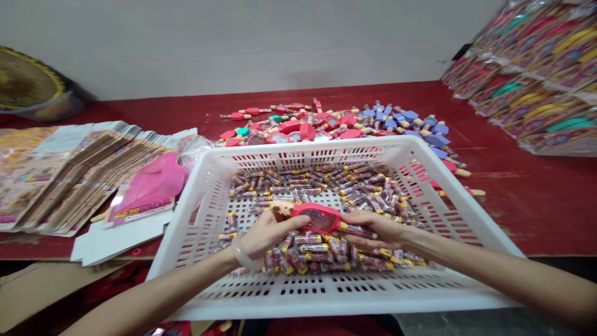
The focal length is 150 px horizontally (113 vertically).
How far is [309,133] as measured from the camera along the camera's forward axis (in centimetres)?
45.3

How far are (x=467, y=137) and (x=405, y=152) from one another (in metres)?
0.483

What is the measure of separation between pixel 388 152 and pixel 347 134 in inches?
6.06

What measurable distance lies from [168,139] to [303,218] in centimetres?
80.9

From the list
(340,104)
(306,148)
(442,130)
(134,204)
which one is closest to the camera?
(306,148)

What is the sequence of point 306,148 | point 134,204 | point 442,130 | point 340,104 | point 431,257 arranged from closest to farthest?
1. point 431,257
2. point 306,148
3. point 134,204
4. point 442,130
5. point 340,104

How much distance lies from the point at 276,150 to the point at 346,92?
0.819m

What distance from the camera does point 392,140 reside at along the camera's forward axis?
1.349ft

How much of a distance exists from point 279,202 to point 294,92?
3.286 feet

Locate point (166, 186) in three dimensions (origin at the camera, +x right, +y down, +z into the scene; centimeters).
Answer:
(-45.3, 8.4, 51.9)

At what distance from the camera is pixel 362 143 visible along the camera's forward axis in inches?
16.21

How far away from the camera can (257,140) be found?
0.522 metres

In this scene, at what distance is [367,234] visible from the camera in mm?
242

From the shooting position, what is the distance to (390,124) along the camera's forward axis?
0.678 m

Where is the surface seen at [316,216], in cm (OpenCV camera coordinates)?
(3.7, 10.7, 24.9)

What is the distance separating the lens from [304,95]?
0.912m

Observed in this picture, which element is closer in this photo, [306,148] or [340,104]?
[306,148]

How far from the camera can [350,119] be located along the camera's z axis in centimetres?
58.2

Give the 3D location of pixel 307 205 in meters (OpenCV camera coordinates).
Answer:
(0.023, 0.085, 0.254)

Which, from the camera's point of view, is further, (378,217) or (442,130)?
(442,130)

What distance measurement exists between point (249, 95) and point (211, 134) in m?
0.460

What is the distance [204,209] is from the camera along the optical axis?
0.373 meters

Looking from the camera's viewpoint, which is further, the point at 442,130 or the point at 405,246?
the point at 442,130
